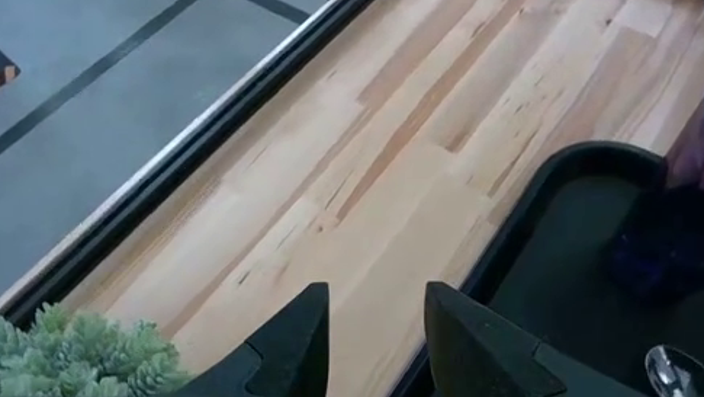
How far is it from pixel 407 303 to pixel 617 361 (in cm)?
15.0

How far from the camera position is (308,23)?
0.508 meters

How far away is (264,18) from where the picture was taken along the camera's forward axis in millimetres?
1855

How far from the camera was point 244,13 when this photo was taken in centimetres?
187.8

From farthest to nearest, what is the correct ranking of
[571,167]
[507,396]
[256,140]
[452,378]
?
1. [256,140]
2. [571,167]
3. [452,378]
4. [507,396]

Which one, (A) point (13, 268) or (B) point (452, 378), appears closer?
(B) point (452, 378)

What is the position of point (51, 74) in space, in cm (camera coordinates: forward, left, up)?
(173.4, 112.0, 46.0)

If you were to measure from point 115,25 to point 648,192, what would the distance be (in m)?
2.060

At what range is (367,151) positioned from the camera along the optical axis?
1.411ft

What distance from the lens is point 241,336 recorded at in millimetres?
343

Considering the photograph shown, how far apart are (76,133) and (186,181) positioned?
1.415 metres

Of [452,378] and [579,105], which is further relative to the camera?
[579,105]

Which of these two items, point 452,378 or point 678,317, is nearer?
point 452,378

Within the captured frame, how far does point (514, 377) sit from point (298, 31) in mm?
491

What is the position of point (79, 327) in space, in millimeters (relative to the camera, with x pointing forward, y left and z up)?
(242, 146, -69)

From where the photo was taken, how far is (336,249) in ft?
1.242

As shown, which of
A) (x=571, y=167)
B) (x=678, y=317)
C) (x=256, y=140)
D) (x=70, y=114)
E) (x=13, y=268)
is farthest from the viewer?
(x=70, y=114)

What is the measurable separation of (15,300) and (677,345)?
48.8cm

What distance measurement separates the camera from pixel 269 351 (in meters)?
0.070

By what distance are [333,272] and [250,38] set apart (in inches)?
63.59

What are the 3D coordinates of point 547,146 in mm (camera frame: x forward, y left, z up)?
(426, -174, 46)

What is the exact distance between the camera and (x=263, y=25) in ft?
6.015

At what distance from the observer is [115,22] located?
1884 mm
